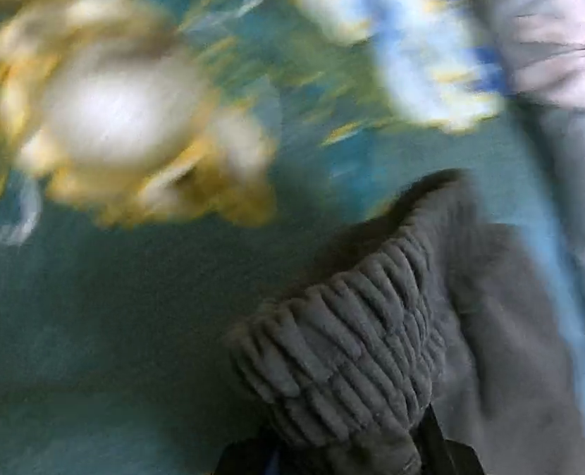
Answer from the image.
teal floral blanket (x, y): (69,324)
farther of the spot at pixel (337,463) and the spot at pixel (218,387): spot at pixel (218,387)
